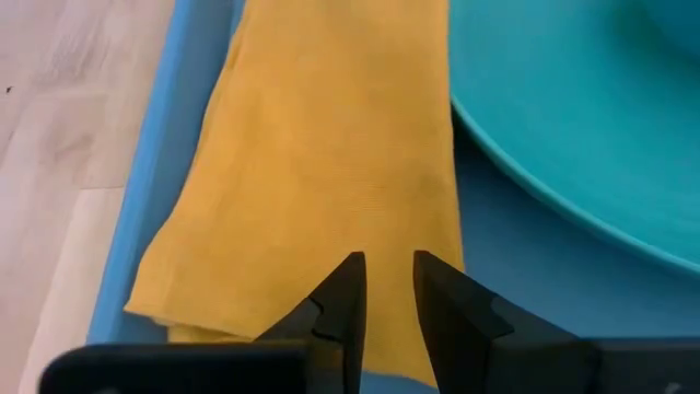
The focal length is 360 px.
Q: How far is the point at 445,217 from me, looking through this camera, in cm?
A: It's roughly 12.2 cm from the lens.
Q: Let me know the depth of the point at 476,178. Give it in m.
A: It's 0.143 m away.
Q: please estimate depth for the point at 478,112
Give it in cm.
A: 14.3 cm, roughly.
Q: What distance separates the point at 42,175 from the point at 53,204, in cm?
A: Just about 1.9 cm.
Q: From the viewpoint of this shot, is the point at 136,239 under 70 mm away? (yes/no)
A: No
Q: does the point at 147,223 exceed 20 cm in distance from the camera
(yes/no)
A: No
